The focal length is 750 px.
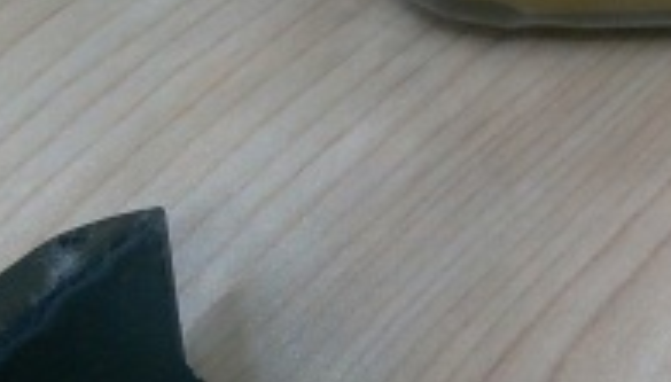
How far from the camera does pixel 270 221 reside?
0.110 meters

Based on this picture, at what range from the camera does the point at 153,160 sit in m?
0.117

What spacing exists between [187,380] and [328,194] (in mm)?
32

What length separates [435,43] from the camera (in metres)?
0.119

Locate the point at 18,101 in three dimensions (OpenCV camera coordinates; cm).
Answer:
(-4.7, -1.4, 12.5)

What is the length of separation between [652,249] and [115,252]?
68 millimetres

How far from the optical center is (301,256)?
107mm

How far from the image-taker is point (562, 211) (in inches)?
4.08

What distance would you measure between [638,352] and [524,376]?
0.051 ft

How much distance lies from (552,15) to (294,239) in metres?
0.051

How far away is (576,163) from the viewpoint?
0.106 meters

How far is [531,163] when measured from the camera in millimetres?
108

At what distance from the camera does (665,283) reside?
0.096 metres

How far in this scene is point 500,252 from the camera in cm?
10.2

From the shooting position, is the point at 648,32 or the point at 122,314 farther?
the point at 648,32

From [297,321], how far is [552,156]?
4.4cm

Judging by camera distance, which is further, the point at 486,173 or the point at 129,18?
the point at 129,18

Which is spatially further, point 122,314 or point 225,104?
point 225,104

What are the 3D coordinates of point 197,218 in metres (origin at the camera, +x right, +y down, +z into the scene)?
(-0.019, 0.004, 0.112)

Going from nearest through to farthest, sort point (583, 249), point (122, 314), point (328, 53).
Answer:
point (122, 314) → point (583, 249) → point (328, 53)

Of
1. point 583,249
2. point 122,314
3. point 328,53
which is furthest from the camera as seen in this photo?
point 328,53

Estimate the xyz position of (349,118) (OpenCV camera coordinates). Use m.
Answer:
(0.002, -0.011, 0.115)
